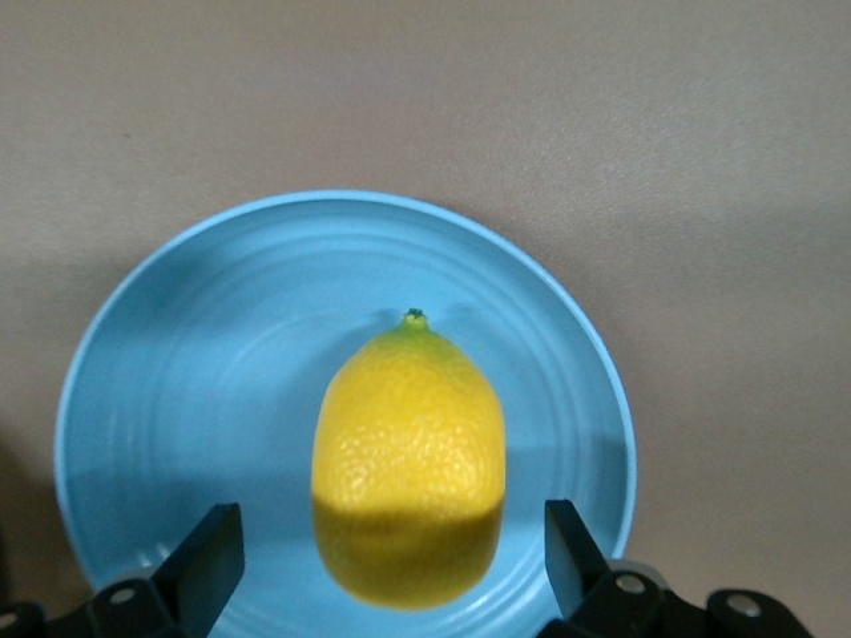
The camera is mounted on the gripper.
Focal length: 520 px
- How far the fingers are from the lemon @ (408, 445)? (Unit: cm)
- The lemon @ (408, 445) sits 3.9 centimeters from the gripper's fingertips.
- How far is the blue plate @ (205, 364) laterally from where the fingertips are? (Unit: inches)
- Lining my fingers up with the blue plate @ (205, 364) takes a sideways move of 2.7 inches left.
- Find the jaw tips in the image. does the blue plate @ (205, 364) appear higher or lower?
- In the image, the blue plate @ (205, 364) appears higher than the jaw tips.
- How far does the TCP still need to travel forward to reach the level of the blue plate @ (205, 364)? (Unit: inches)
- The approach depth from the fingertips to the blue plate @ (205, 364) is about 1.1 inches.
